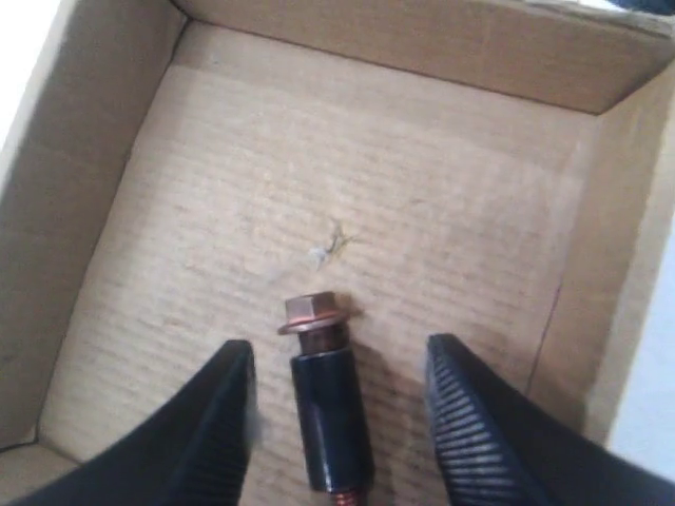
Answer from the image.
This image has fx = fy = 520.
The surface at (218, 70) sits 6.9 inches from the camera.
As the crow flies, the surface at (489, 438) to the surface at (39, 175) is 5.6 inches.
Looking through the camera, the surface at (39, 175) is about 6.1 inches away.
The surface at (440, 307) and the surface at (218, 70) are 4.2 inches apart.
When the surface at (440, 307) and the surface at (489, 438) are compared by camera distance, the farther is the surface at (440, 307).
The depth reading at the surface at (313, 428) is 5.3 inches.
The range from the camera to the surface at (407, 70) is 6.4 inches.
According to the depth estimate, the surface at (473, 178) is 6.0 inches from the camera.
